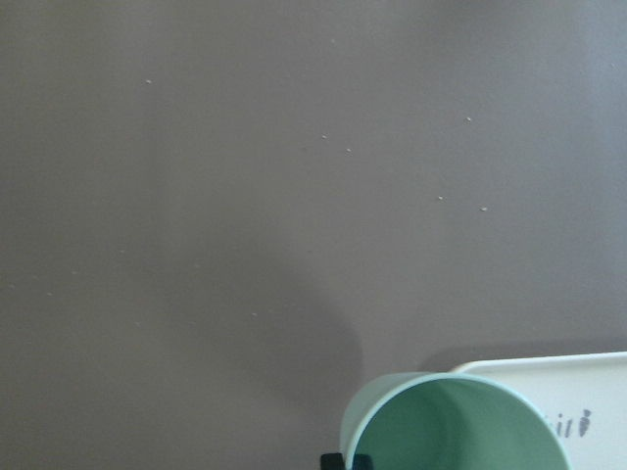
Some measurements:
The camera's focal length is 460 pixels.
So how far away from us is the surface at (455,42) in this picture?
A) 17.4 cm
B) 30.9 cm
B
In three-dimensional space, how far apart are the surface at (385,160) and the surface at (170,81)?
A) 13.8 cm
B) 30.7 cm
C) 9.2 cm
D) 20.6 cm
A
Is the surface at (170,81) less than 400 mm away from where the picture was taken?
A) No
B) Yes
B
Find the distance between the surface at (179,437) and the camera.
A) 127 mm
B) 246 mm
B
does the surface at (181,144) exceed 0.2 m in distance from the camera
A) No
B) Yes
B
